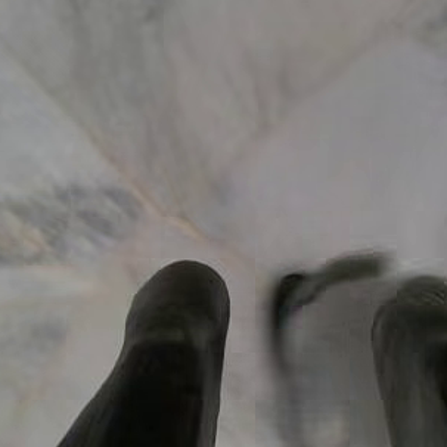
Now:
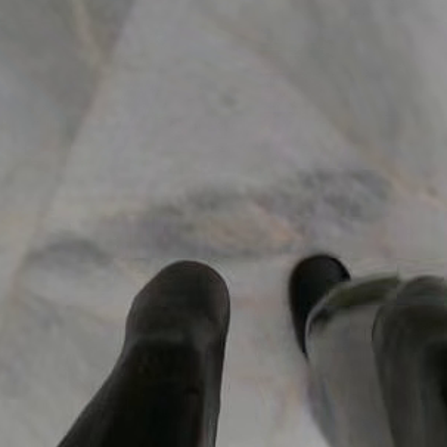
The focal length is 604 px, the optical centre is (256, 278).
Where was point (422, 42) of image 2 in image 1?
[185, 71]
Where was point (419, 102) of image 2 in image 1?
[177, 129]
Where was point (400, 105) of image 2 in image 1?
[158, 130]
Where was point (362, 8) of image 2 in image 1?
[129, 32]
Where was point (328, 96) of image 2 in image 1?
[88, 115]
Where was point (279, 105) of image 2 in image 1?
[41, 119]
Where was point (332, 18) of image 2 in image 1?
[99, 40]
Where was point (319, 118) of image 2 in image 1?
[78, 135]
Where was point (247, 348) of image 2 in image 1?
out of view
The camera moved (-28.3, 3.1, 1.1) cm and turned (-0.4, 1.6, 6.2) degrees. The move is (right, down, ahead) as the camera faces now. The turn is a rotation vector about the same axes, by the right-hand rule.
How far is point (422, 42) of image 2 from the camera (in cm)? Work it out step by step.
In image 1: (185, 71)
Lens distortion: small
With the camera's turn undone = (185, 71) rotated by (0.4, -1.6, -6.2) degrees = (145, 75)
Disparity in x = 145 - 422 = -277 px
Pixels from centre = 145 - 256 = -111 px
Depth = (focal length × move right - pixels from centre × move ahead) / disparity = (604 × (-28.3) - (-111) × 1.1) / (-277) = (-17093.2 - (-122.1)) / (-277) = -16971.1 / (-277) = 61.3 cm
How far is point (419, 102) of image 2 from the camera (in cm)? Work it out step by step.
In image 1: (177, 129)
Lens distortion: small
With the camera's turn undone = (177, 129) rotated by (0.4, -1.6, -6.2) degrees = (144, 134)
Disparity in x = 144 - 419 = -275 px
Pixels from centre = 144 - 256 = -112 px
Depth = (focal length × move right - pixels from centre × move ahead) / disparity = (604 × (-28.3) - (-112) × 1.1) / (-275) = (-17093.2 - (-123.2)) / (-275) = -16970 / (-275) = 61.7 cm
